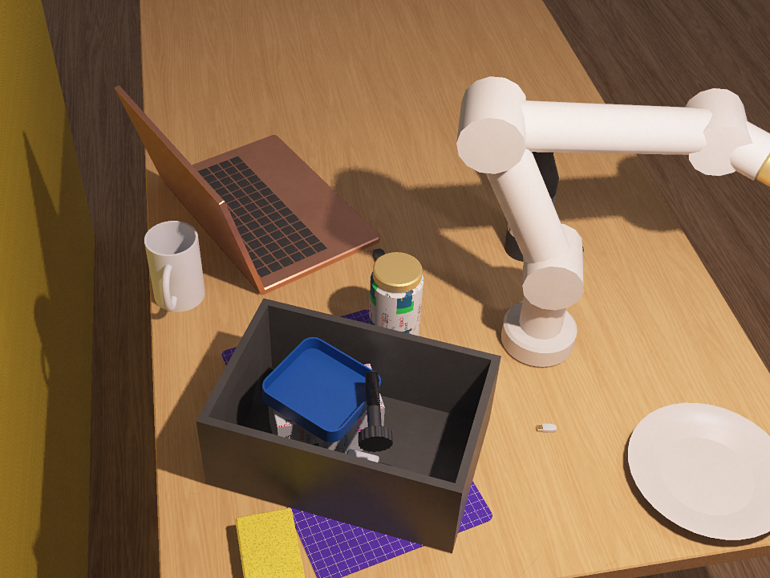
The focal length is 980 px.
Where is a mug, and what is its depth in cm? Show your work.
Position in the image: (176, 270)
Edges: (168, 222), (183, 310)
Apparent size = sqrt((183 - 168)**2 + (310 - 222)**2) = 89 px
Real size ~ 12.3 cm
Depth = focal length * real size / apparent size = 980 * 12.3 / 89 = 135.4 cm
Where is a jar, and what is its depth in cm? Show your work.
Position in the image: (396, 293)
Edges: (370, 290), (422, 295)
Apparent size = sqrt((422 - 370)**2 + (295 - 290)**2) = 52 px
Real size ~ 6.6 cm
Depth = focal length * real size / apparent size = 980 * 6.6 / 52 = 124.4 cm
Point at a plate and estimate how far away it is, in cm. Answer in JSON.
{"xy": [704, 470], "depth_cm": 120.0}
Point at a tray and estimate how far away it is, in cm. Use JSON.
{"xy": [318, 389], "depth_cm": 115.7}
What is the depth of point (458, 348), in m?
1.168
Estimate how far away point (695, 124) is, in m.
1.187
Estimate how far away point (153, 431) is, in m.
2.180
